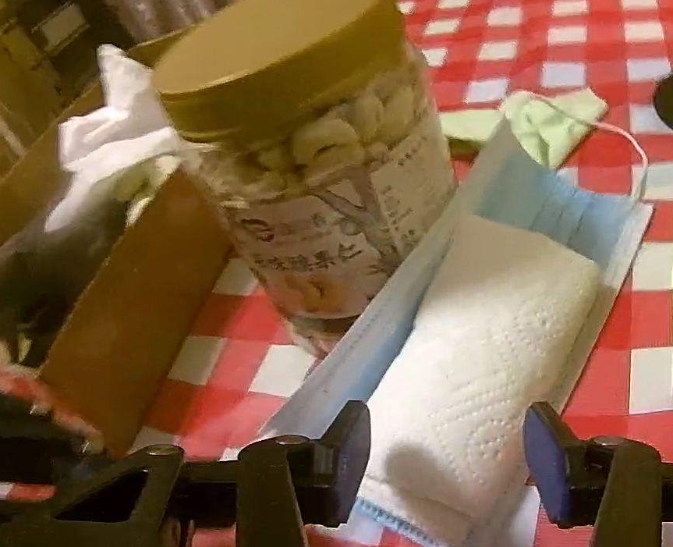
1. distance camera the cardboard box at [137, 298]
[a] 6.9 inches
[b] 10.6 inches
[b]
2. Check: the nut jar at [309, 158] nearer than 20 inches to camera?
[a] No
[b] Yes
[b]
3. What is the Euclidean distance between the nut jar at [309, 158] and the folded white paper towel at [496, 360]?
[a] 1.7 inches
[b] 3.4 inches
[b]
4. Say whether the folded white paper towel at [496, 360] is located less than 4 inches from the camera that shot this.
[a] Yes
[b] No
[b]
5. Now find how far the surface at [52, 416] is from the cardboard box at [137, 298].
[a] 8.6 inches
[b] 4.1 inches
[b]
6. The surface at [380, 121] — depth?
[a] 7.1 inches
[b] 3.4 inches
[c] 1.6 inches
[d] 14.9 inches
[a]
